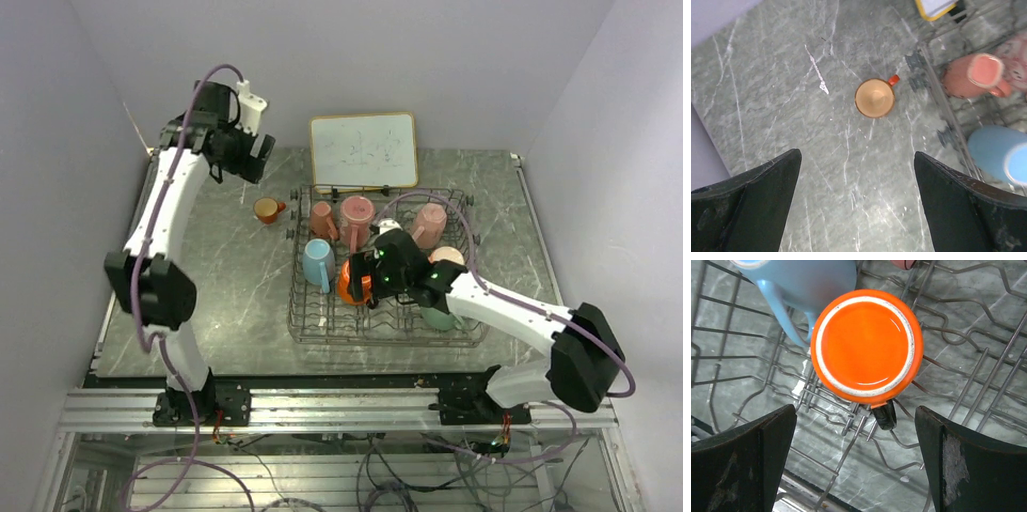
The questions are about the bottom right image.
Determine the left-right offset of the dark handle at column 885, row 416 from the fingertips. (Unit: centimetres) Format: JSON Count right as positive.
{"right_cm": 2.2}
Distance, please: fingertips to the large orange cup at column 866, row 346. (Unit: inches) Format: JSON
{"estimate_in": 1.8}
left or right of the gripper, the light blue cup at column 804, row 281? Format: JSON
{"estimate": "left"}
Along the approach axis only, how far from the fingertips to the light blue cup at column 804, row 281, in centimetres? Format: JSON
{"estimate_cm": 8.4}
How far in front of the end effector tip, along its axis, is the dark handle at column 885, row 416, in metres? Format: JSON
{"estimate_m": 0.006}
